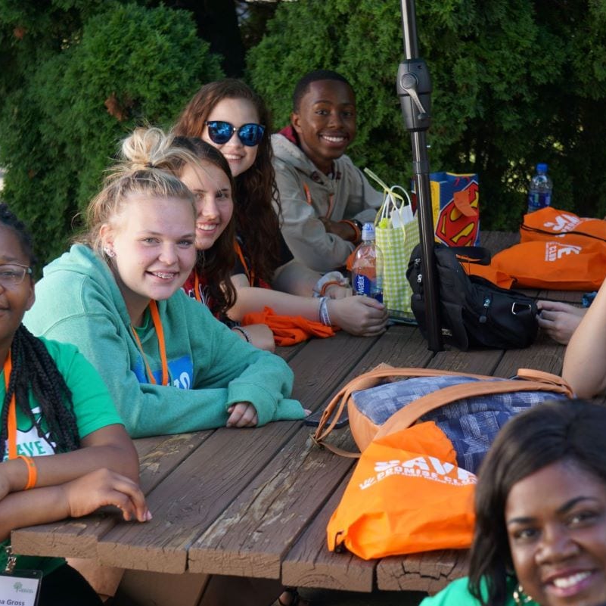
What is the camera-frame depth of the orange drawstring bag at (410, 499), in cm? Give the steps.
Edges: (326, 528), (474, 528)
Real span across the line of sight ~ 31.3 cm
Span in pixels = 474 - 326 = 148 px
Focal length ~ 1090 px
Depth = focal length * real span / span in pixels = 1090 * 31.3 / 148 = 230.5 cm
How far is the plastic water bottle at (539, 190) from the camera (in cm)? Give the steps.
Edges: (541, 162), (539, 209)
Real span across the line of sight ~ 23.9 cm
Span in pixels = sqrt((541 - 539)**2 + (209 - 162)**2) = 47 px
Depth = focal length * real span / span in pixels = 1090 * 23.9 / 47 = 554.3 cm
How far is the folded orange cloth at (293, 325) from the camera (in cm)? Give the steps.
Edges: (246, 314), (331, 337)
Real span across the line of sight ~ 32.6 cm
Span in pixels = sqrt((331 - 246)**2 + (337 - 314)**2) = 88 px
Depth = focal length * real span / span in pixels = 1090 * 32.6 / 88 = 403.8 cm
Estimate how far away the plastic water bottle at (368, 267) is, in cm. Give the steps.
Edges: (371, 223), (378, 302)
Real span across the line of sight ~ 31.2 cm
Span in pixels = sqrt((378 - 371)**2 + (302 - 223)**2) = 79 px
Depth = focal length * real span / span in pixels = 1090 * 31.2 / 79 = 430.5 cm
